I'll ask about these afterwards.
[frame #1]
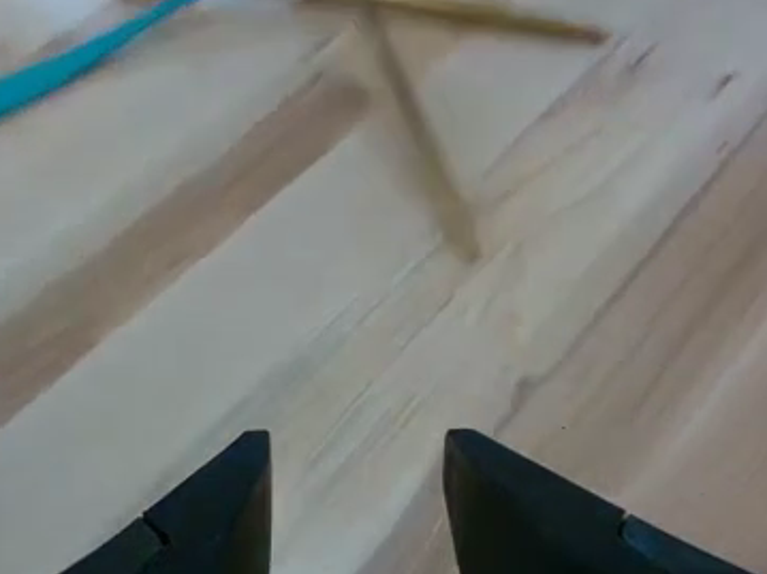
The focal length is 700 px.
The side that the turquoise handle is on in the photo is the left.
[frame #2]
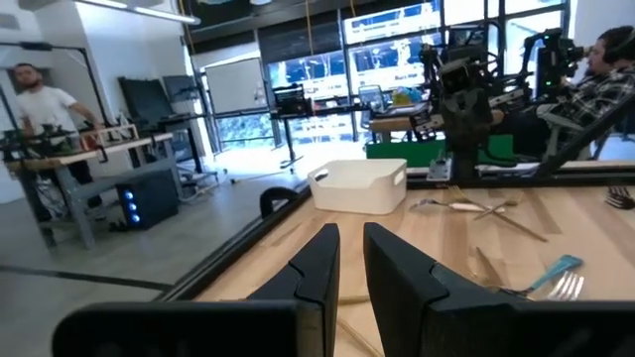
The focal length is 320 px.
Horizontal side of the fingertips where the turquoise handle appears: right
